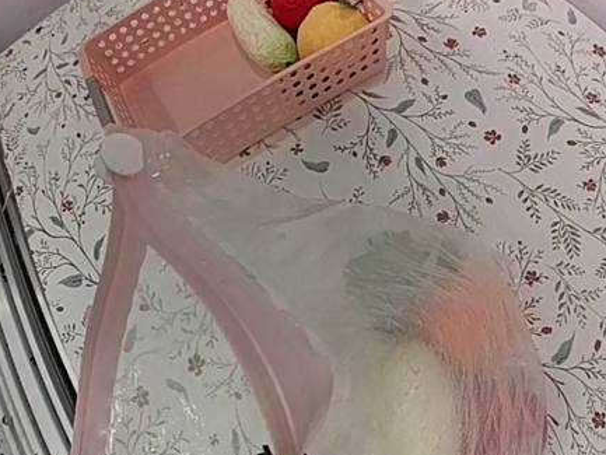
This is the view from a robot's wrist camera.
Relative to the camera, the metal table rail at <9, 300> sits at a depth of 46 cm.
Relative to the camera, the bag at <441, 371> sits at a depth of 32 cm.
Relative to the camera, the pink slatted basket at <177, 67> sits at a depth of 53 cm.
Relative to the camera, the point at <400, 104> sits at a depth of 47 cm.
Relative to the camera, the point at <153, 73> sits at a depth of 54 cm.
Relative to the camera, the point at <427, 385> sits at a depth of 31 cm.
